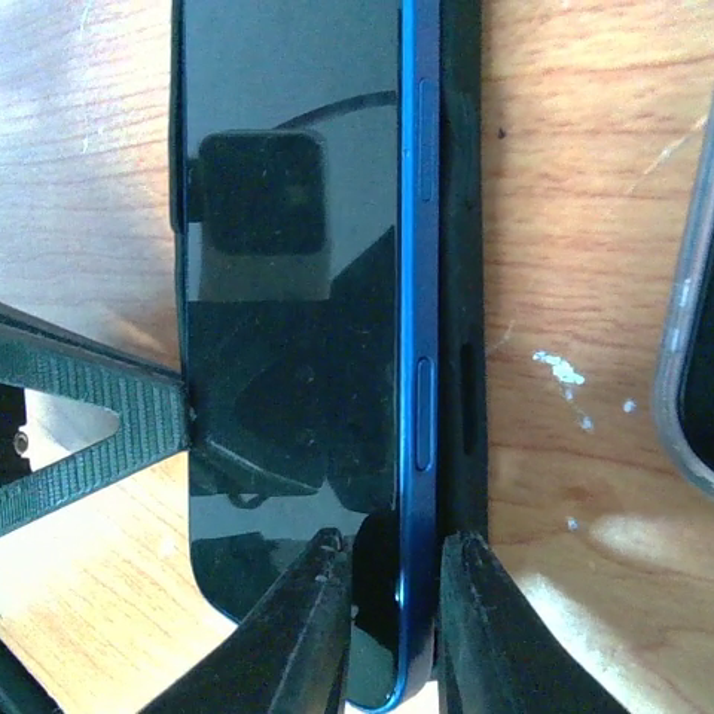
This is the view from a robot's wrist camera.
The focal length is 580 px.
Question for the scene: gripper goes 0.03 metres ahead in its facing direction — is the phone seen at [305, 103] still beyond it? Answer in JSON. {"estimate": true}
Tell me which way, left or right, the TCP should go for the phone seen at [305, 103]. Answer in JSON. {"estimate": "left"}
